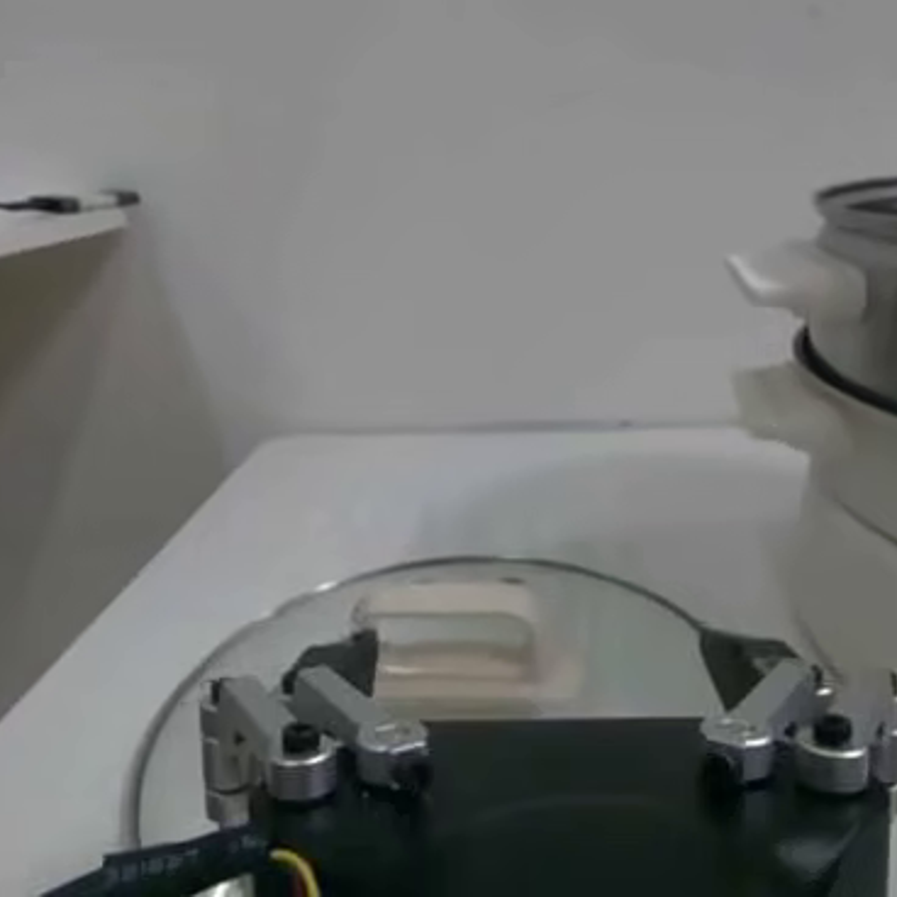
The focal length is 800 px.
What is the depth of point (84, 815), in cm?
33.7
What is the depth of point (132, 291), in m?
0.71
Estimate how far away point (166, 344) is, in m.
0.72
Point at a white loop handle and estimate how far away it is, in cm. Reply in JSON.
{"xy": [803, 281], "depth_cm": 32.2}
